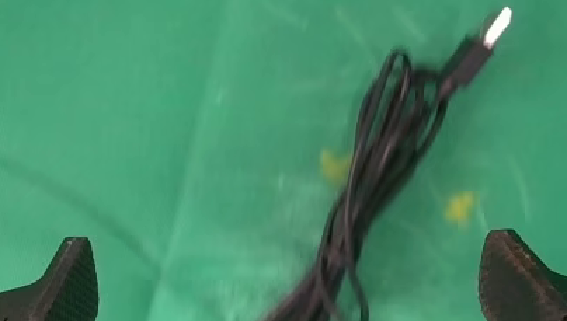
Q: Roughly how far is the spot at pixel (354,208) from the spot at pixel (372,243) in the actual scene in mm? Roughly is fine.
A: 19 mm
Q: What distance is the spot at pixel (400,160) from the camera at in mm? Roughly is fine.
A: 248 mm
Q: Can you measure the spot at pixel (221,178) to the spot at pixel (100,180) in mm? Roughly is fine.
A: 46 mm
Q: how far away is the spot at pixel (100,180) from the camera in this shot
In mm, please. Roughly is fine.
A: 228 mm
